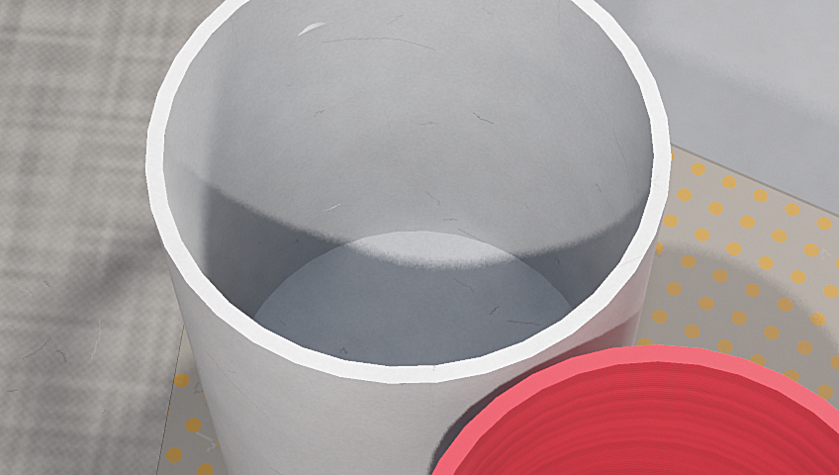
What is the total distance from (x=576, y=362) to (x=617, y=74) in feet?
0.21

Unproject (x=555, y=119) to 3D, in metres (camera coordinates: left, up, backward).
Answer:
(-0.028, 0.024, -0.356)

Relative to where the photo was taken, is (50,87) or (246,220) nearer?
(246,220)

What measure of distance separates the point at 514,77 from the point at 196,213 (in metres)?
0.07

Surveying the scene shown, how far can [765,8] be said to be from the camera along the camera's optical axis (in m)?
1.33

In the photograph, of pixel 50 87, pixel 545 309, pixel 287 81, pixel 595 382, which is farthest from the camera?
pixel 50 87

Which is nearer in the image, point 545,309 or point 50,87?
point 545,309

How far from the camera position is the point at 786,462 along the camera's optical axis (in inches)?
11.60

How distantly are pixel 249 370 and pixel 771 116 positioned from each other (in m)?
1.03

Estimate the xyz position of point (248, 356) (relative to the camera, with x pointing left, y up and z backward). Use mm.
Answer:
(29, -20, -295)

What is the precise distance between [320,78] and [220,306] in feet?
0.26

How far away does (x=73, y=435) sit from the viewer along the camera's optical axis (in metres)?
0.40

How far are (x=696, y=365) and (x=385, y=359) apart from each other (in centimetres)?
13.1

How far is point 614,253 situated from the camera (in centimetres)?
36.0

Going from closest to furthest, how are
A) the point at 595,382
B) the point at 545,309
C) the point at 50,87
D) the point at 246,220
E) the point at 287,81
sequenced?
the point at 595,382, the point at 287,81, the point at 246,220, the point at 545,309, the point at 50,87

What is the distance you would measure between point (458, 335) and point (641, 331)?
0.142 feet

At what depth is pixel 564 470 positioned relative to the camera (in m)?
0.31

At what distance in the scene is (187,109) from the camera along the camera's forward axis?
0.32 meters

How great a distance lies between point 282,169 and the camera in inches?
14.78

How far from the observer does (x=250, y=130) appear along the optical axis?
0.35 metres

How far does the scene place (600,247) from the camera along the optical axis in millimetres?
372

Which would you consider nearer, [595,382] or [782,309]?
[595,382]

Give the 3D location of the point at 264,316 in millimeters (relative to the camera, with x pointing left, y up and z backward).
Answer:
(36, -18, -410)
